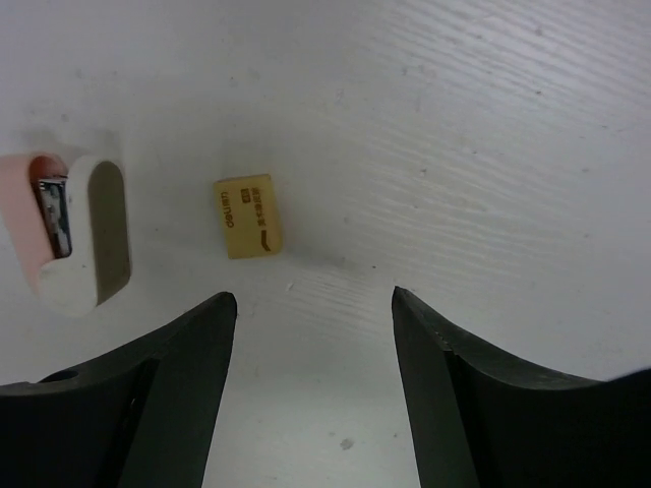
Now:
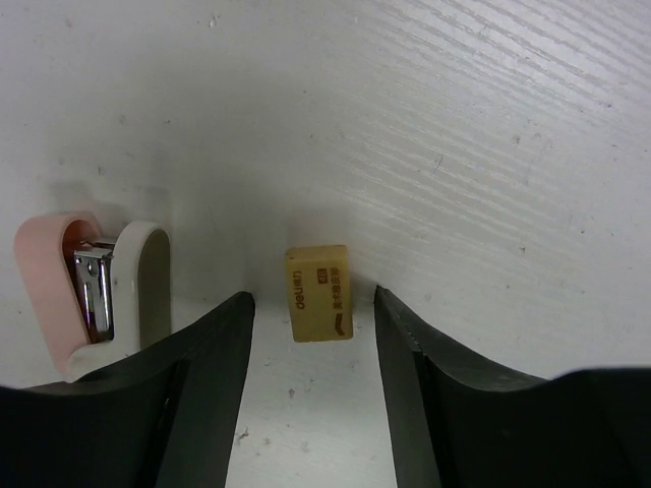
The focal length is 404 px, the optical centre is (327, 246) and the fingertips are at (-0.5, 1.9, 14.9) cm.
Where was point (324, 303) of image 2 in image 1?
[250, 221]
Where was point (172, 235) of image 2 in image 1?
[123, 170]
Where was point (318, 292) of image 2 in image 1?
[244, 210]
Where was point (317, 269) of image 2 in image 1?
[241, 190]
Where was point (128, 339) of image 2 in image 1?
[84, 252]
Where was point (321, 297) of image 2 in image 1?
[247, 215]
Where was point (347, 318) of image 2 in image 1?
[272, 235]
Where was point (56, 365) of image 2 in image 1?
[27, 280]
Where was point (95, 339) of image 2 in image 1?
[58, 254]
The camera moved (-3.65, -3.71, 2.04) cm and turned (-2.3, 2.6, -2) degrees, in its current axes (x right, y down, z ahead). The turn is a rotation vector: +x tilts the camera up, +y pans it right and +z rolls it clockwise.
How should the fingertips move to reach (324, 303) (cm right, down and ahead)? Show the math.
In image 1: (250, 221)
Lens distortion: small
Corrected for the turn = (250, 221) rotated by (2.3, -2.6, 2) degrees = (232, 201)
Disparity in y = 201 - 303 = -102 px
Pixels from centre = 201 - 246 = -45 px
Depth = (focal length × move down - pixels from centre × move ahead) / disparity = (404 × (-3.71) - (-45) × 2.04) / (-102) = (-1498.84 - (-91.8)) / (-102) = -1407.04 / (-102) = 13.8 cm
Right of the camera = (x - centre x) × depth / focal length = (324 - 327) × 13.8 / 404 = -0.1 cm
Down from the camera = (y - centre y) × depth / focal length = (303 - 246) × 13.8 / 404 = 1.9 cm
Offset = (right, down, depth) - fingertips = (-0.1, 1.9, 13.8) - (-0.5, 1.9, 14.9) = (0.4, 0.0, -1.1) cm
Is that point where the fingertips would close? yes
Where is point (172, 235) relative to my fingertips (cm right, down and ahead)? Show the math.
In image 1: (123, 170)
Lens distortion: small
Corrected for the turn = (123, 170) rotated by (2.3, -2.6, 2) degrees = (101, 143)
Disparity in y = 143 - 235 = -92 px
Pixels from centre = 143 - 246 = -103 px
Depth = (focal length × move down - pixels from centre × move ahead) / disparity = (404 × (-3.71) - (-103) × 2.04) / (-92) = (-1498.84 - (-210.12)) / (-92) = -1288.72 / (-92) = 14.0 cm
Right of the camera = (x - centre x) × depth / focal length = (172 - 327) × 14.0 / 404 = -5.4 cm
Down from the camera = (y - centre y) × depth / focal length = (235 - 246) × 14.0 / 404 = -0.4 cm
Offset = (right, down, depth) - fingertips = (-5.4, -0.4, 14.0) - (-0.5, 1.9, 14.9) = (-4.9, -2.3, -0.9) cm
Is that point where the fingertips would close? no
